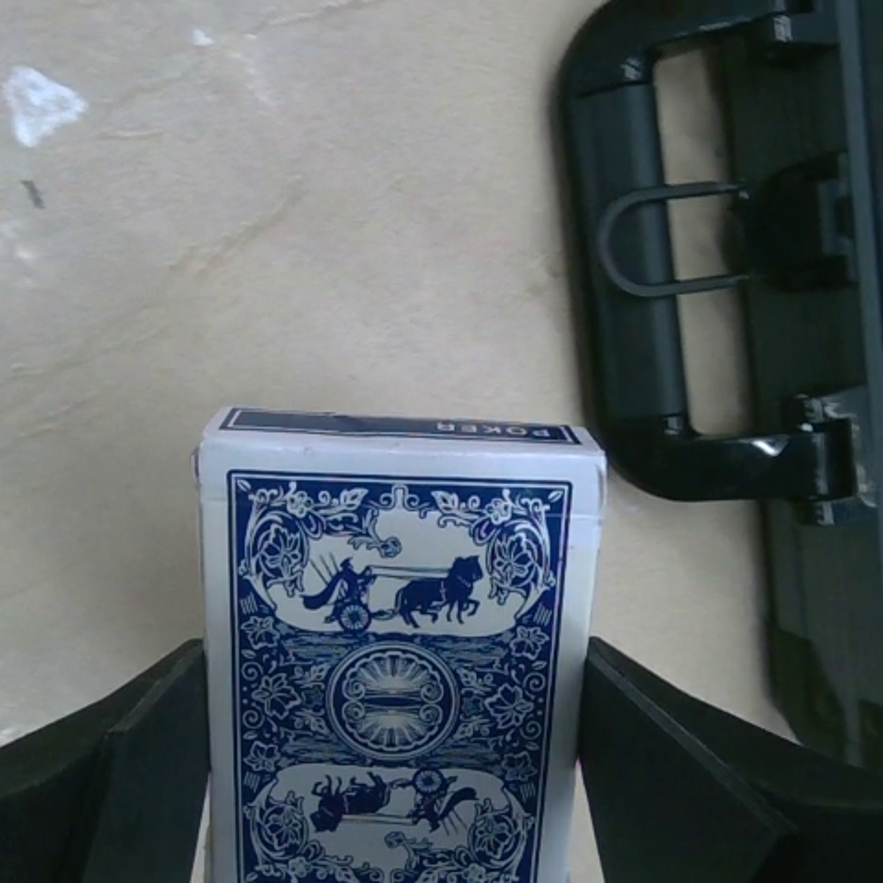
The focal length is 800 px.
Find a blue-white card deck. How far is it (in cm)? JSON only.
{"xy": [403, 532], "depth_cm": 12.6}
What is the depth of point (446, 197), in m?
0.218
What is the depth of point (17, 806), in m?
0.066
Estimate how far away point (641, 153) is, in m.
0.211
